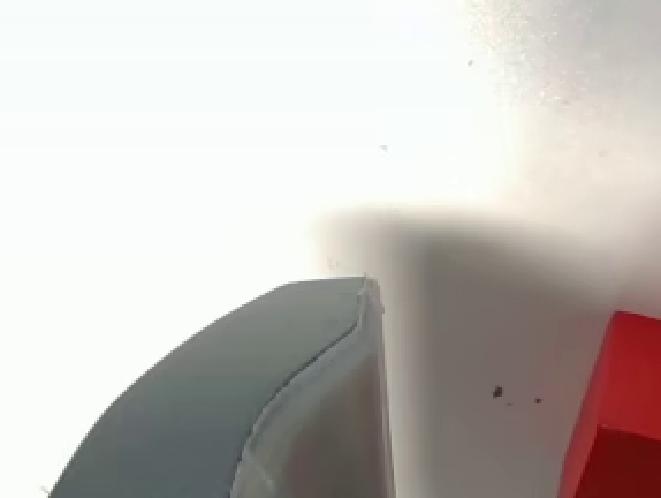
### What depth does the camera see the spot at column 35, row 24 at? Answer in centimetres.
18.6

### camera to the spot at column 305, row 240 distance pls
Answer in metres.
0.185

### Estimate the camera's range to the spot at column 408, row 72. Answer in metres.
0.165

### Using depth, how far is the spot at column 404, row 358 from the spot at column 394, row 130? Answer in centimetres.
4.8

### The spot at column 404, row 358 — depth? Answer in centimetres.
18.8

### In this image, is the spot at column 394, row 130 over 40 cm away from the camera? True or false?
False

